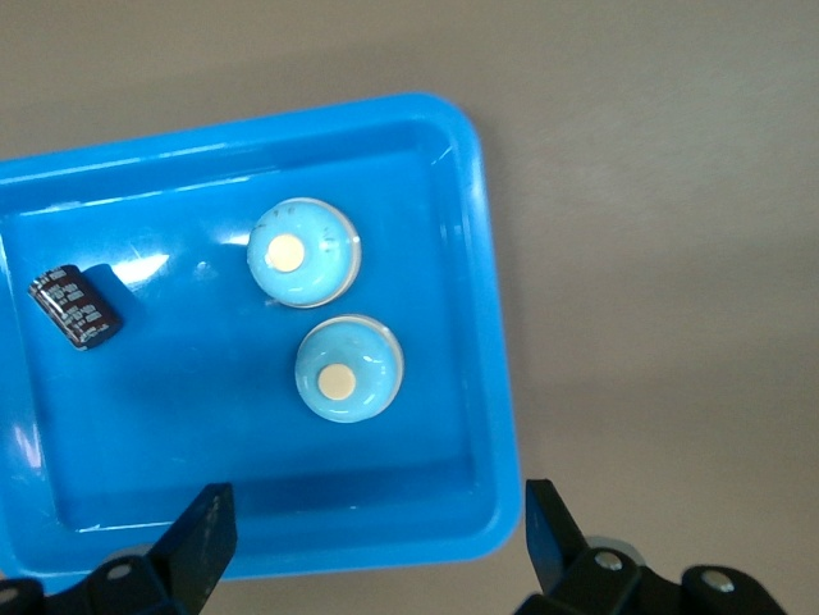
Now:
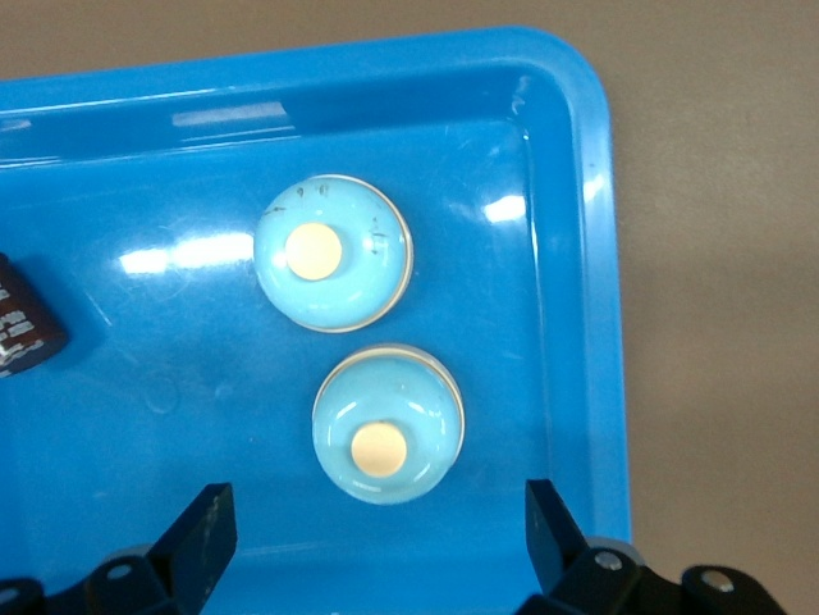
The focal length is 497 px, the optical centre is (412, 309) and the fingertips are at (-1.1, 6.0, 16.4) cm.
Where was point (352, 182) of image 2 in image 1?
[312, 203]
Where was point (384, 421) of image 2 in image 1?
[339, 363]
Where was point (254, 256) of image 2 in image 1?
[248, 258]
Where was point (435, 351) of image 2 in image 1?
[380, 318]
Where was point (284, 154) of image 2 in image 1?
[265, 185]
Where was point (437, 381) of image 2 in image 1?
[379, 338]
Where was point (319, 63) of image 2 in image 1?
[284, 124]
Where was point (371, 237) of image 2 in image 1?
[325, 241]
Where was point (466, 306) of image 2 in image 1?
[400, 286]
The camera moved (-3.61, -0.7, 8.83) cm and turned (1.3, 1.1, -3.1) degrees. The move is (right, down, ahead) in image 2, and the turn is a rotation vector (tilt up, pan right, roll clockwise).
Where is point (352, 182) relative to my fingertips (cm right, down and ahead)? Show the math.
Match in image 1: (312, 203)
Lens distortion: small
Without the rotation = (312, 203) rotated by (-1.3, -1.1, 3.1) degrees = (308, 209)
Parallax in x = 308 − 352 = -44 px
Pixels from centre = 308 − 412 = -104 px
Depth = (focal length × move right − pixels from centre × move ahead) ÷ parallax = (497 × (-3.61) − (-104) × 8.83) ÷ (-44) = (-1794.17 − (-918.32)) ÷ (-44) = -875.85 ÷ (-44) = 19.9 cm
Right of the camera = (x − centre x) × depth ÷ focal length = (352 − 412) × 19.9 ÷ 497 = -2.4 cm
Down from the camera = (y − centre y) × depth ÷ focal length = (182 − 309) × 19.9 ÷ 497 = -5.1 cm
Offset = (right, down, depth) − fingertips = (-2.4, -5.1, 19.9) − (-1.1, 6.0, 16.4) = (-1.3, -11.1, 3.5) cm
Between the fingers? no
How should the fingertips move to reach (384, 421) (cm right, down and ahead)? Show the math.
Match in image 1: (339, 363)
Lens distortion: small
Without the rotation = (339, 363) rotated by (-1.3, -1.1, 3.1) degrees = (326, 370)
Parallax in x = 326 − 384 = -58 px
Pixels from centre = 326 − 412 = -86 px
Depth = (focal length × move right − pixels from centre × move ahead) ÷ parallax = (497 × (-3.61) − (-86) × 8.83) ÷ (-58) = (-1794.17 − (-759.38)) ÷ (-58) = -1034.79 ÷ (-58) = 17.8 cm
Right of the camera = (x − centre x) × depth ÷ focal length = (384 − 412) × 17.8 ÷ 497 = -1.0 cm
Down from the camera = (y − centre y) × depth ÷ focal length = (421 − 309) × 17.8 ÷ 497 = 4.0 cm
Offset = (right, down, depth) − fingertips = (-1.0, 4.0, 17.8) − (-1.1, 6.0, 16.4) = (0.1, -2.0, 1.4) cm
Between the fingers? no
